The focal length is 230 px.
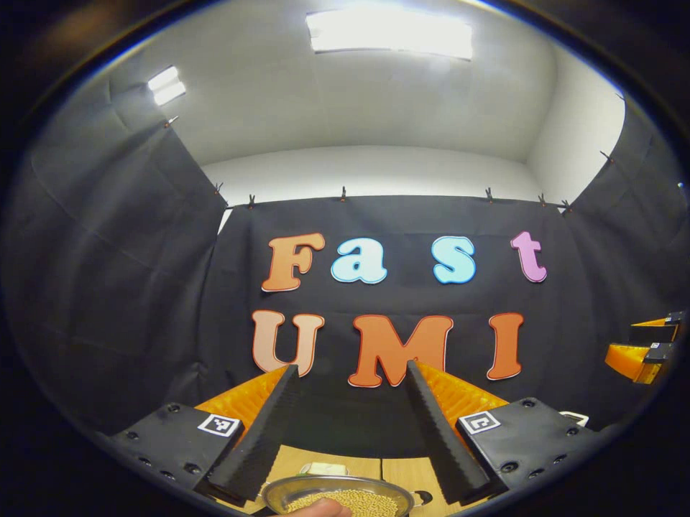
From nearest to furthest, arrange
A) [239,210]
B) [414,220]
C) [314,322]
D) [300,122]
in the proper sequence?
[314,322]
[414,220]
[239,210]
[300,122]

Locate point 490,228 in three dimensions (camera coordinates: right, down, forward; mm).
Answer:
(628, -148, 829)

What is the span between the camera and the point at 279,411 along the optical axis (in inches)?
3.67

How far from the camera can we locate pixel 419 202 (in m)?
1.007

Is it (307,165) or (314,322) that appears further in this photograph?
(307,165)

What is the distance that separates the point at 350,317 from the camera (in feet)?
2.456

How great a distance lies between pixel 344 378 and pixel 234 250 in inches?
30.71

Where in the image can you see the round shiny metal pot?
[338, 494]

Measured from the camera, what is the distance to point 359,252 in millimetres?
899

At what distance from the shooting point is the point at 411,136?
2013 millimetres

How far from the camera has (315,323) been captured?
756 millimetres

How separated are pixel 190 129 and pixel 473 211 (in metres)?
3.019

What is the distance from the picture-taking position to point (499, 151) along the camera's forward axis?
1.865 meters

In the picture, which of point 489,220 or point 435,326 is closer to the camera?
point 435,326

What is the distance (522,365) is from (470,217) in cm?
73.3

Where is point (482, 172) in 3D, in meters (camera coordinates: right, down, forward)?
(1.368, -0.976, 1.810)

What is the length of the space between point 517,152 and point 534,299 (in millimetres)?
2331

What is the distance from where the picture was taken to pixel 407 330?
26.90 inches
